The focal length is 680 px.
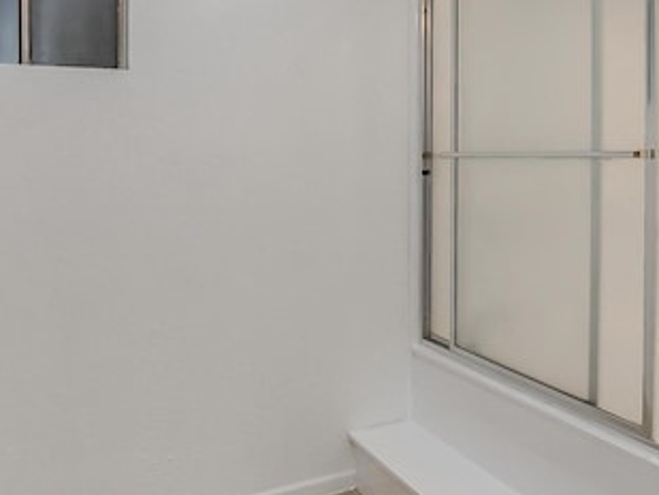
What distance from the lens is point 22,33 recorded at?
87.5 inches

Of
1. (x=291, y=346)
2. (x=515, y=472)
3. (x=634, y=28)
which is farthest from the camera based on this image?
(x=291, y=346)

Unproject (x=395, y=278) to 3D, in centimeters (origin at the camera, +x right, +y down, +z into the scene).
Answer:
(27, 12, 272)

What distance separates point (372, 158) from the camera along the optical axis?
263 cm

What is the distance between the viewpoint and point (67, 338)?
2297mm

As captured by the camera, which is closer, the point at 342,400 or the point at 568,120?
the point at 568,120

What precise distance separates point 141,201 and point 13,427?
2.54ft

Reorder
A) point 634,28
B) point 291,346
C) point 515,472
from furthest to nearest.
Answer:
point 291,346 > point 515,472 > point 634,28

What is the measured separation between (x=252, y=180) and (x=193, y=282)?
0.41m

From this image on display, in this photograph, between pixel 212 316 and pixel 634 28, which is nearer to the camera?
pixel 634 28

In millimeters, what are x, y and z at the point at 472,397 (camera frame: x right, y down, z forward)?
(503, 518, 2388)

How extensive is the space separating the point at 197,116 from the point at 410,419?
143 cm

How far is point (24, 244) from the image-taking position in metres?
2.21

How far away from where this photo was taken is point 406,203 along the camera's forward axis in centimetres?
270

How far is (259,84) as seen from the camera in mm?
2426

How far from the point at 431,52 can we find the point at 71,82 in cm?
129

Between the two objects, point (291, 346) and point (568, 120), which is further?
point (291, 346)

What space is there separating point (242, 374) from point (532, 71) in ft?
4.76

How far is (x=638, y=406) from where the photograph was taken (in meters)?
1.77

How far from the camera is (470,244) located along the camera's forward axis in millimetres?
2496

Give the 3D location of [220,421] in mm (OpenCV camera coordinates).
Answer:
(-366, 597, 2510)

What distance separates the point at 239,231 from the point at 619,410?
137cm

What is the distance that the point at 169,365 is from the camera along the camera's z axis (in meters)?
2.42
